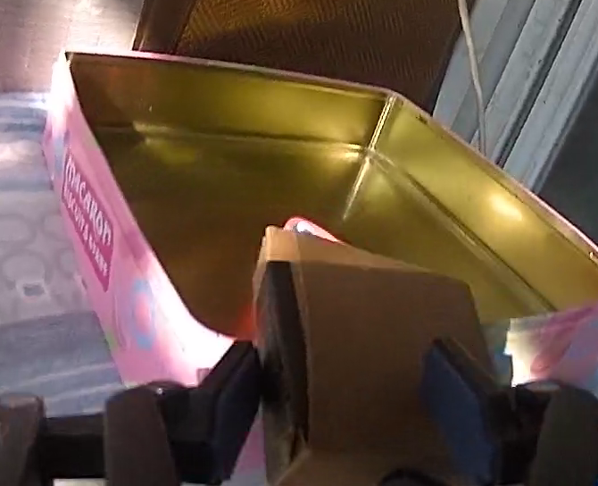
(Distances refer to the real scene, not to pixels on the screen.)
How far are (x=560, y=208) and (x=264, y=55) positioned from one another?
0.35m

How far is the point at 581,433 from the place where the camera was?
3.27 inches

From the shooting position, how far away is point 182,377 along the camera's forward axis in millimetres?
235

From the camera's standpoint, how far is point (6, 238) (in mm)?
347

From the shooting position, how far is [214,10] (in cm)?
49.0

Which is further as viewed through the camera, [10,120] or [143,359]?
[10,120]

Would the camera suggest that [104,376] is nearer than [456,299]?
No

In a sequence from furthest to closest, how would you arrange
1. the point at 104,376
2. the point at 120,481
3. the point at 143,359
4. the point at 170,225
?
the point at 170,225 > the point at 104,376 > the point at 143,359 > the point at 120,481

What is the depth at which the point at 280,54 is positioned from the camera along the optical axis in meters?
0.56

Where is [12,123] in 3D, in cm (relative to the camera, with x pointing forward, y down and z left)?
(43.9, -8.2, 20.6)

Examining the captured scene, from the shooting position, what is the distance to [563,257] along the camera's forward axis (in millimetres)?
448

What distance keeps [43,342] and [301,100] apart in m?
0.34

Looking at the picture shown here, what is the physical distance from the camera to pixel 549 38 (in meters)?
0.66

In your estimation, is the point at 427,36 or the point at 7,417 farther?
the point at 427,36

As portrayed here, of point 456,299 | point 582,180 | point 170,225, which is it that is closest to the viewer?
point 456,299

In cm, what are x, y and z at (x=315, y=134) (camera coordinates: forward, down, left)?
(58.5, -9.6, -1.4)

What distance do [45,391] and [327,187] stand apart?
336 mm

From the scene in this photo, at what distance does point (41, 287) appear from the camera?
0.33 meters

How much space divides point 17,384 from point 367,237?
30.5cm

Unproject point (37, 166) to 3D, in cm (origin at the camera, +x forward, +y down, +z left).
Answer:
(42.4, -4.9, 17.8)

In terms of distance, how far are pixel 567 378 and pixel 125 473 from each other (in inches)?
14.07

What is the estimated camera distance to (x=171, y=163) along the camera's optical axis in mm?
493

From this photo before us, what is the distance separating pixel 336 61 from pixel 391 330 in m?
0.50
